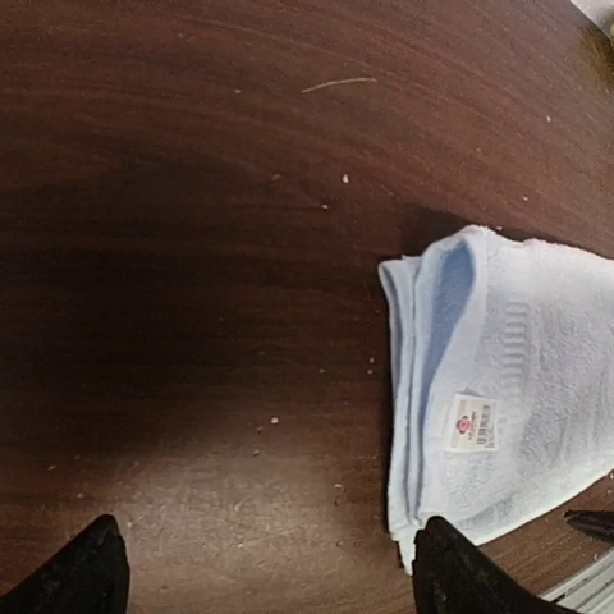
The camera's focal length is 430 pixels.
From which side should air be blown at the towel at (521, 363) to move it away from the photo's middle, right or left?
Left
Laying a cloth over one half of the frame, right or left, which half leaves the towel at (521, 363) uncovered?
Left
